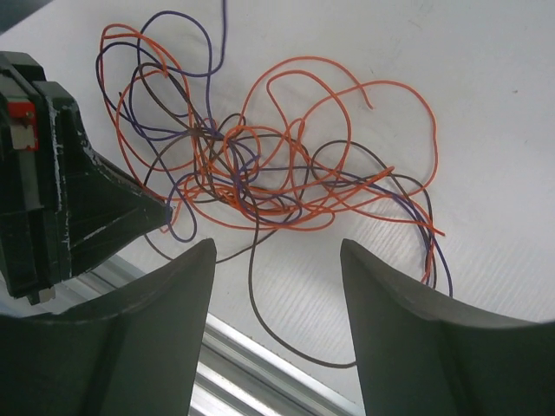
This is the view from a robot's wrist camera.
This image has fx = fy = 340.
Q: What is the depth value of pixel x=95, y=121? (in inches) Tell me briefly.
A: In camera coordinates, pixel x=95, y=121 has a depth of 11.2 in.
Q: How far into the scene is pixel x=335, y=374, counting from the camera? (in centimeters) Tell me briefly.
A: Relative to the camera, pixel x=335, y=374 sits at a depth of 27.6 cm.
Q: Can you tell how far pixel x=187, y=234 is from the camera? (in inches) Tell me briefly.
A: Looking through the camera, pixel x=187, y=234 is about 11.1 in away.
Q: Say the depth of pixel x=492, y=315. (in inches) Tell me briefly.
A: In this image, the depth of pixel x=492, y=315 is roughly 3.0 in.
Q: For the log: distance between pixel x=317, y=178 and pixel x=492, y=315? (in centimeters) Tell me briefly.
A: Between pixel x=317, y=178 and pixel x=492, y=315, the distance is 19.8 cm.
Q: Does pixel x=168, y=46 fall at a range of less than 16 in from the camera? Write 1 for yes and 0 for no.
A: 1
